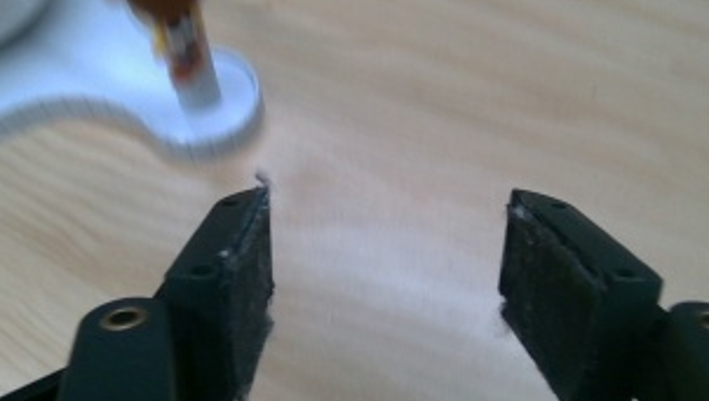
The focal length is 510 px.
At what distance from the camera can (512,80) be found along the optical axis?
0.891ft

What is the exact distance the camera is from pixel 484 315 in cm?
21.3

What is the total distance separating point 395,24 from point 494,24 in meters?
0.06

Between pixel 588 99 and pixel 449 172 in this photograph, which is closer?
pixel 449 172

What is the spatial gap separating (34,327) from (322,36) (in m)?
0.20

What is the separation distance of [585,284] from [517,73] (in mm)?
220

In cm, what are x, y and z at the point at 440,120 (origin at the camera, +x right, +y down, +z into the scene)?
(4.3, -4.0, 25.7)

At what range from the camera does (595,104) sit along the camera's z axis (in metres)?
0.27

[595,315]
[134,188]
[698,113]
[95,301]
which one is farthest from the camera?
[698,113]

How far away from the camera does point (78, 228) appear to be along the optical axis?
0.726 feet

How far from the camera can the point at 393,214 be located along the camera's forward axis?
0.23 meters

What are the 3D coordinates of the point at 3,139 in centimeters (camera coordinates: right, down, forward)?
(-16.8, -2.9, 24.1)

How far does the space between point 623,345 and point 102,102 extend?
24.1 centimetres

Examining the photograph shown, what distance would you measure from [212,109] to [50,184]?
0.267 feet

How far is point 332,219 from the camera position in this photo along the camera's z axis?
22.9cm

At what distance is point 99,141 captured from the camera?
242 millimetres

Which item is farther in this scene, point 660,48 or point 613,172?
point 660,48

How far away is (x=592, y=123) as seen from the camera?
0.26 metres

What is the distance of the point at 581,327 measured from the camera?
77 millimetres

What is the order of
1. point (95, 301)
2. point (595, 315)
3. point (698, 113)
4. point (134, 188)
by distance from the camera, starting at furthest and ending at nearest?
point (698, 113) → point (134, 188) → point (95, 301) → point (595, 315)

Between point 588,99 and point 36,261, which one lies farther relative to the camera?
point 588,99

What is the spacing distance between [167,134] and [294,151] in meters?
0.06

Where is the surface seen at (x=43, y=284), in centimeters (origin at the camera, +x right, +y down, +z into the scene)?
(-13.0, 3.5, 20.9)
